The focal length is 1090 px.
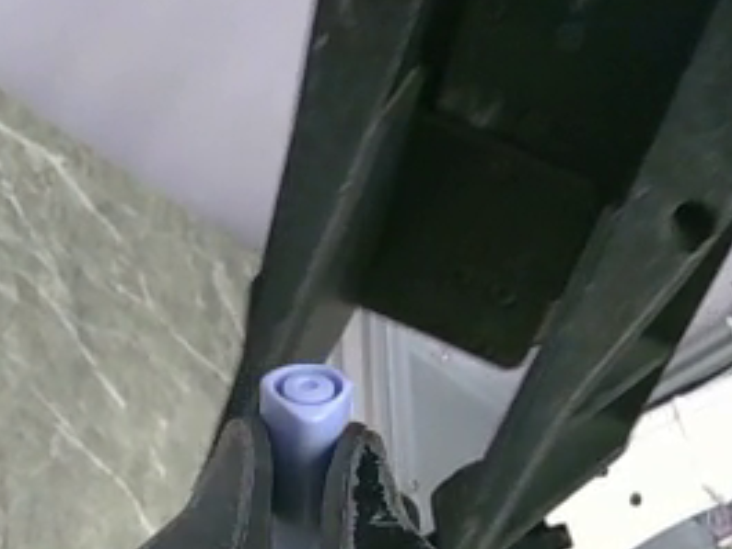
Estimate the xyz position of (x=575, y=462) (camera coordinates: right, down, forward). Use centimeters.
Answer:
(4.0, 3.6, 20.4)

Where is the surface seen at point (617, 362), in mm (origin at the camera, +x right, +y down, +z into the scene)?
(40, 14, 174)

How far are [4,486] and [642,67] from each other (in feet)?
1.358

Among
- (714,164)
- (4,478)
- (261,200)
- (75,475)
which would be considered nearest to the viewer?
(714,164)

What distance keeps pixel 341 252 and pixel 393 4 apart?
0.042 m

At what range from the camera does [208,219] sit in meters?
0.764

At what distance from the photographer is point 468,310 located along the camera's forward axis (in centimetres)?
22.5

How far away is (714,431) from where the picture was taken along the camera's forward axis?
52.2 cm

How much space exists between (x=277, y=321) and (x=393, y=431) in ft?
2.015

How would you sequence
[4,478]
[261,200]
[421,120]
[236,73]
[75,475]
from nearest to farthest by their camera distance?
[421,120] → [4,478] → [75,475] → [236,73] → [261,200]

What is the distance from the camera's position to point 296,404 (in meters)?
0.137

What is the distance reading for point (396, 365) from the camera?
83.7cm

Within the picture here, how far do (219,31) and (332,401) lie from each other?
1.915 feet

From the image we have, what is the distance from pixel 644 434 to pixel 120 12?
405mm

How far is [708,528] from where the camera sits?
1.106 meters

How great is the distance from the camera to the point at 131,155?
2.448 ft

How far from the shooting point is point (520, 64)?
196 millimetres

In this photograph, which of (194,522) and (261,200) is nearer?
(194,522)

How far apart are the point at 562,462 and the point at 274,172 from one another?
58.2 centimetres

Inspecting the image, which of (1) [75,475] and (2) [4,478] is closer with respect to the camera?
(2) [4,478]

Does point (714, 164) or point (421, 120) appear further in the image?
point (421, 120)

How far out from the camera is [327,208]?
0.180 m

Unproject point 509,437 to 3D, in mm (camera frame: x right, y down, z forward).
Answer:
(22, 26, 169)
